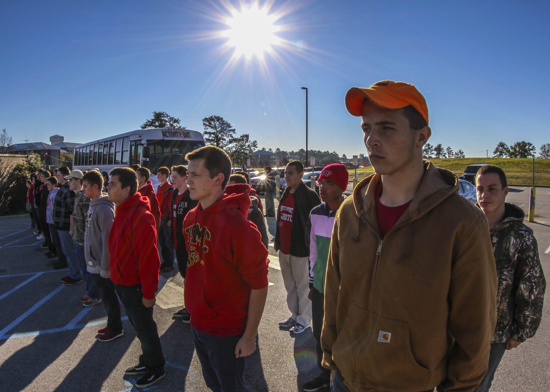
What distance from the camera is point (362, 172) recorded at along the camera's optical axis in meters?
51.4

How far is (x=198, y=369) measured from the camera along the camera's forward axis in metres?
3.27

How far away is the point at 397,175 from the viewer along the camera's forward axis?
1.45m

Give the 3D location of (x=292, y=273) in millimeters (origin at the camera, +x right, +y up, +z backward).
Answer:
(242, -1091, -4289)

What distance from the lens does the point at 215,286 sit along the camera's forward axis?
2.02 m

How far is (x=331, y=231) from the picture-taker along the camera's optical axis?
9.59ft

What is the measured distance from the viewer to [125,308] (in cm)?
302

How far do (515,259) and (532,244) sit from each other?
0.50 feet

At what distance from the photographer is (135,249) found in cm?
291

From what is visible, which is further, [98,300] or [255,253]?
[98,300]

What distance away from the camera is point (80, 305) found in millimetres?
4871

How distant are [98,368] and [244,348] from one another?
92.0 inches

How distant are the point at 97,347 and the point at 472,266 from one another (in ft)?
13.7

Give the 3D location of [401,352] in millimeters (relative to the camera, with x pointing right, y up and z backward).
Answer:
(540, -669, -1301)

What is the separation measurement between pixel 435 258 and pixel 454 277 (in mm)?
116

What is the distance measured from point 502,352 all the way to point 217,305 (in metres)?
1.97

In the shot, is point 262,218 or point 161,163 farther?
point 161,163

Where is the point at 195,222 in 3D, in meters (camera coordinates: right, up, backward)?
(-0.58, -0.20, -2.25)

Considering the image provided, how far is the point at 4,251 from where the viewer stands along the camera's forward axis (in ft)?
27.2

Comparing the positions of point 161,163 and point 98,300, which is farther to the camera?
point 161,163

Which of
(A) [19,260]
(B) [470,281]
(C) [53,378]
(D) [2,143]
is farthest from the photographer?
(D) [2,143]

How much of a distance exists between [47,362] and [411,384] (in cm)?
393

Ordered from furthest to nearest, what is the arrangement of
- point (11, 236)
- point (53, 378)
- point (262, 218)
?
point (11, 236) > point (262, 218) > point (53, 378)
